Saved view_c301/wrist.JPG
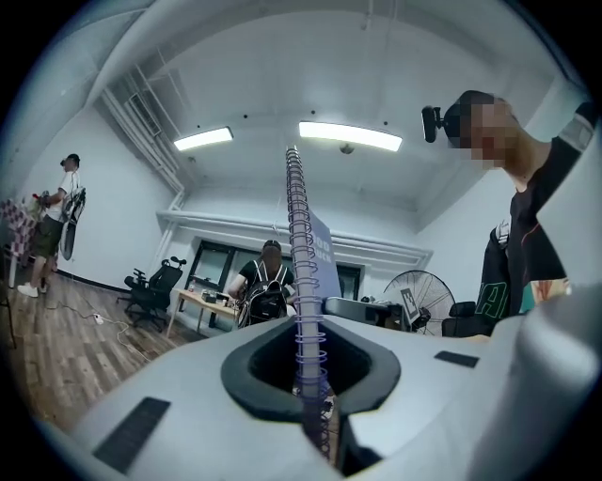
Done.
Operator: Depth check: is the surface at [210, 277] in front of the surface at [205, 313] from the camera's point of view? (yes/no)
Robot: No.
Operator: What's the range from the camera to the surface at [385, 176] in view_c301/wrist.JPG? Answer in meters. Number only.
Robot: 2.27
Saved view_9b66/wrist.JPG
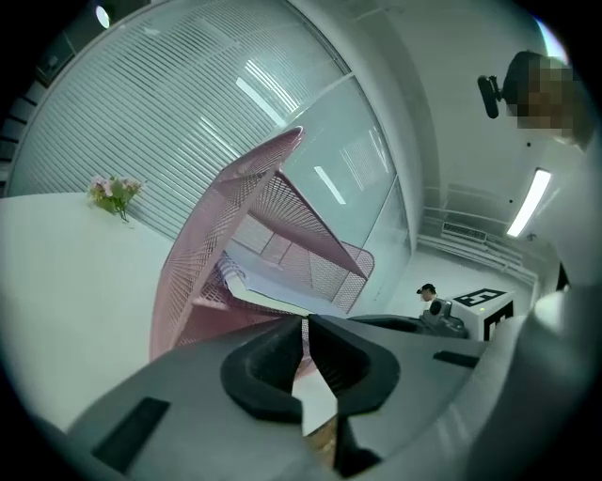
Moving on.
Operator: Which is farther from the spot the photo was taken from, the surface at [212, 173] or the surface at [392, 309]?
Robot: surface at [392, 309]
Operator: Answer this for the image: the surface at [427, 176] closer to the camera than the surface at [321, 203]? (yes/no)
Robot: No.
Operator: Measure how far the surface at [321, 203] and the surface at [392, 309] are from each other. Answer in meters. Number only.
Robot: 2.75
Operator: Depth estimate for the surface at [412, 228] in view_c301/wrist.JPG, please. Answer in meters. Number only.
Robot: 2.42
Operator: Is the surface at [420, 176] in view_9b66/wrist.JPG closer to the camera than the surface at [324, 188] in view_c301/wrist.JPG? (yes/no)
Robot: Yes.
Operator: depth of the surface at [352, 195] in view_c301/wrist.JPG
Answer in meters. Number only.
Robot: 2.69
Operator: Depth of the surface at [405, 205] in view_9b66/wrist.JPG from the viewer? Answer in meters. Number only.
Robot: 1.61
